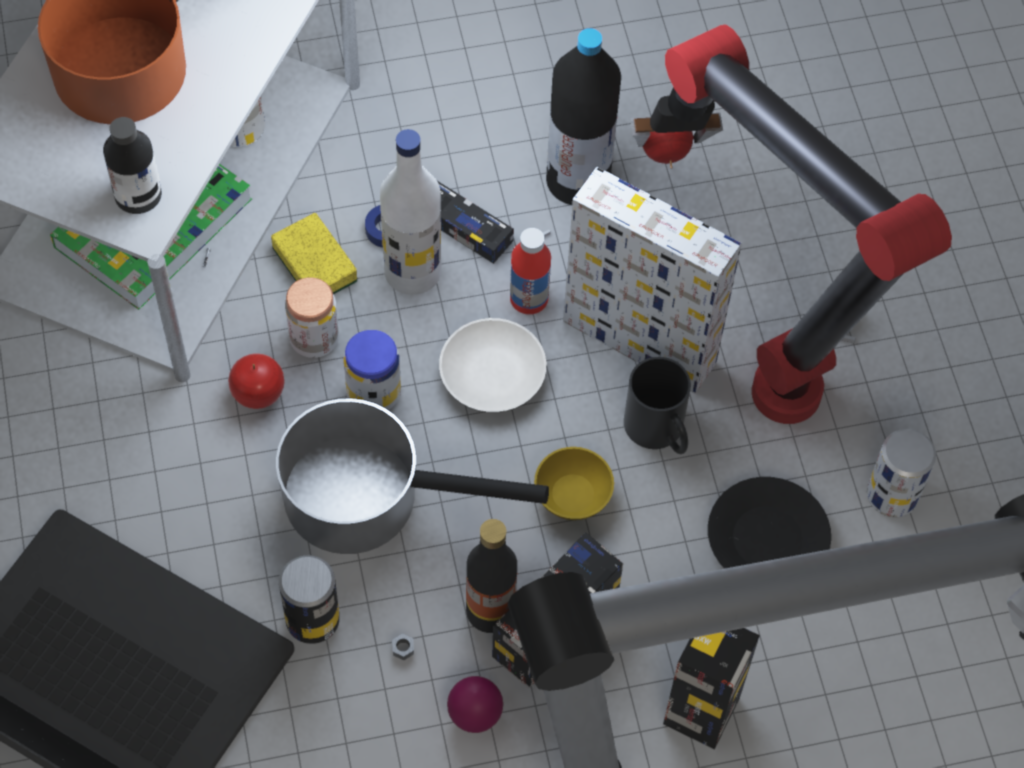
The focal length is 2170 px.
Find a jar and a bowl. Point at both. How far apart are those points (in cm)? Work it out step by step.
Jar: at (311, 317), depth ≈ 273.6 cm
Bowl: at (492, 364), depth ≈ 282.3 cm
Offset in the image plane ≈ 23.4 cm
Depth offset = 282.3 − 273.6 = 8.7 cm
Distance = √(offset in the image plane² + depth offset²) = √(23.4² + 8.7²) = 25.0 cm
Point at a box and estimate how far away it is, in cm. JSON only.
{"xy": [709, 684], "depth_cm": 242.6}
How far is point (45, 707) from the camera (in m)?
2.577
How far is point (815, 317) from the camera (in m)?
2.556
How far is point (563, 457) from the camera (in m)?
2.740
